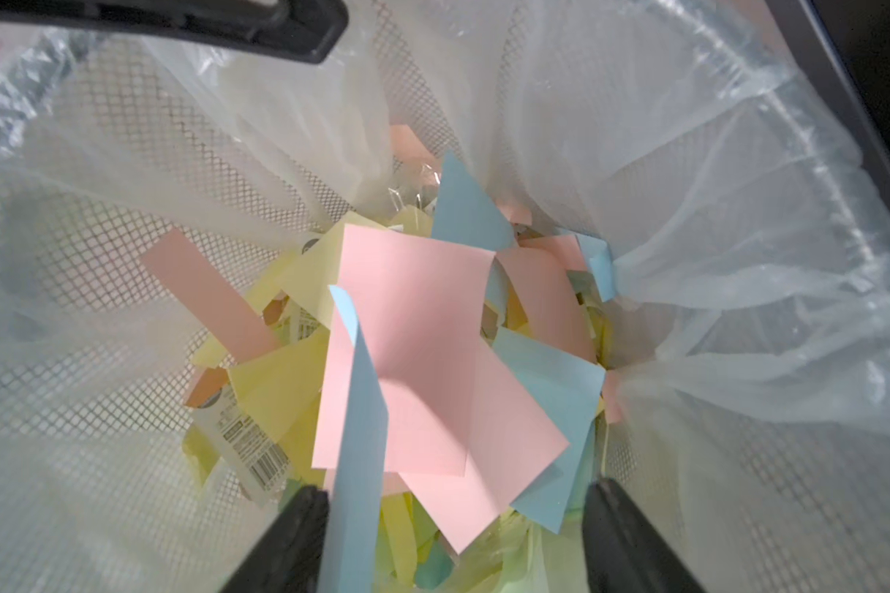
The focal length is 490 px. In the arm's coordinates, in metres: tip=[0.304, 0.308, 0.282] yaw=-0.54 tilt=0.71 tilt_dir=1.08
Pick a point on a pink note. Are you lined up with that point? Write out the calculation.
Pink note: at (173, 260)
Spot straight below the gripper: (464, 446)
Error right in the picture ≈ -0.110 m
Error up in the picture ≈ 0.059 m
Picture right, in the arm's axes = (cos(yaw), sin(yaw)) = (cos(-0.54), sin(-0.54)) = (0.858, -0.514)
Picture up, in the arm's axes = (-sin(yaw), cos(yaw)) = (0.514, 0.858)
Move = error right * picture right + error up * picture up = -0.110 * (0.858, -0.514) + 0.059 * (0.514, 0.858) = (-0.064, 0.107) m
Goal = tip + move = (0.304, 0.308) + (-0.064, 0.107) = (0.240, 0.415) m
Length of the move = sqrt((-0.064)^2 + 0.107^2) = 0.125 m
Lined up (within 0.02 m)? 0.125 >= 0.02, so no
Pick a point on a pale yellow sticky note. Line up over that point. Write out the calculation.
Pale yellow sticky note: at (309, 276)
Spot straight below the gripper: (464, 446)
Error right in the picture ≈ -0.076 m
Error up in the picture ≈ 0.062 m
Picture right, in the arm's axes = (cos(yaw), sin(yaw)) = (cos(-0.54), sin(-0.54)) = (0.858, -0.514)
Picture up, in the arm's axes = (-sin(yaw), cos(yaw)) = (0.514, 0.858)
Move = error right * picture right + error up * picture up = -0.076 * (0.858, -0.514) + 0.062 * (0.514, 0.858) = (-0.033, 0.092) m
Goal = tip + move = (0.304, 0.308) + (-0.033, 0.092) = (0.271, 0.400) m
Length of the move = sqrt((-0.033)^2 + 0.092^2) = 0.098 m
Already lined up (within 0.02 m)? 0.098 >= 0.02, so no
